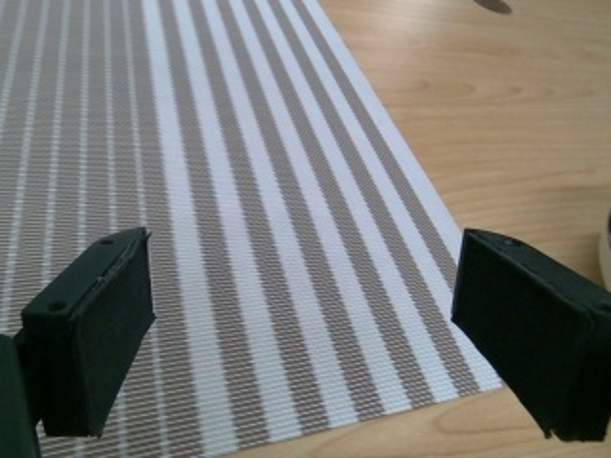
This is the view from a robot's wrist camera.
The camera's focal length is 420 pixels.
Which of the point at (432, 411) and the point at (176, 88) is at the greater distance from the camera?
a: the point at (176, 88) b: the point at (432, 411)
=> a
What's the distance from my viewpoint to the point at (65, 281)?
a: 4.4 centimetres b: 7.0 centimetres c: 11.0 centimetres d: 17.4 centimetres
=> b
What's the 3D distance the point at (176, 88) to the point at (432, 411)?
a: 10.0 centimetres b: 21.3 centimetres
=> b
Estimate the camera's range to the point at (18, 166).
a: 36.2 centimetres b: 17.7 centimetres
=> b
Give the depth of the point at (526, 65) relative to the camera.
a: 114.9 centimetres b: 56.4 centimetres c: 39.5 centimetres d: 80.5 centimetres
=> c
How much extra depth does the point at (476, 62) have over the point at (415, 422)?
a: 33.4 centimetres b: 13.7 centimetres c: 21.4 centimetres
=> c
